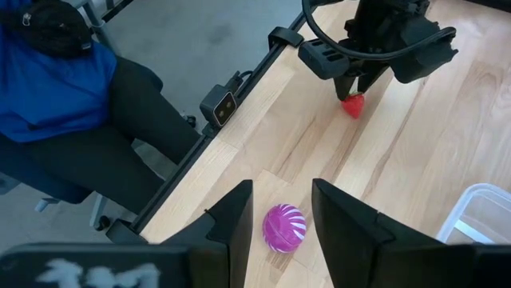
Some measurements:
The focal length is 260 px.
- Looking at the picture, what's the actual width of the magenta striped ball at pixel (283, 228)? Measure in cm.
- 5.1 cm
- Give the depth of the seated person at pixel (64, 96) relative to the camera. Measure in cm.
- 64.1 cm
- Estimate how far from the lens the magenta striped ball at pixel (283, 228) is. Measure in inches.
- 11.4 in
